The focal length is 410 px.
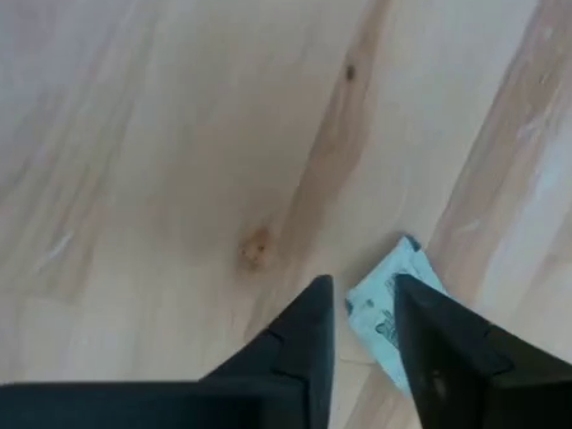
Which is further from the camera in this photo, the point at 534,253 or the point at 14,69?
the point at 534,253

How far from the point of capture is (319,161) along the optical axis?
0.362ft

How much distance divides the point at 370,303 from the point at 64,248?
0.084 meters

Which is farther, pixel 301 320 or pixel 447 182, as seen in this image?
pixel 447 182

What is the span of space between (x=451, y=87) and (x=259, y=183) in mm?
59

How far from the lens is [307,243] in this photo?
11.8cm

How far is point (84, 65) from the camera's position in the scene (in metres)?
0.095

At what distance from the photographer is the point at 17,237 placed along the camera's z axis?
105 millimetres

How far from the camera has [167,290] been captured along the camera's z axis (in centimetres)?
11.6

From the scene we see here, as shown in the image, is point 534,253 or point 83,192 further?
point 534,253

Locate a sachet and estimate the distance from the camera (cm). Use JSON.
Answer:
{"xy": [382, 316], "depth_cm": 12.5}

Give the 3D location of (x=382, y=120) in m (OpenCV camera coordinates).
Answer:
(0.026, -0.025, 0.109)

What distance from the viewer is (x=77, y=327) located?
11.5 centimetres

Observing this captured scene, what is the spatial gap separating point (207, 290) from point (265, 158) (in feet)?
0.133

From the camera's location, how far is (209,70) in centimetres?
9.9

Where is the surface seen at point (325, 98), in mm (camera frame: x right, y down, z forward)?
(10, -30, 105)

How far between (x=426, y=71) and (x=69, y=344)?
12.1 centimetres

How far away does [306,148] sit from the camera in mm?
109
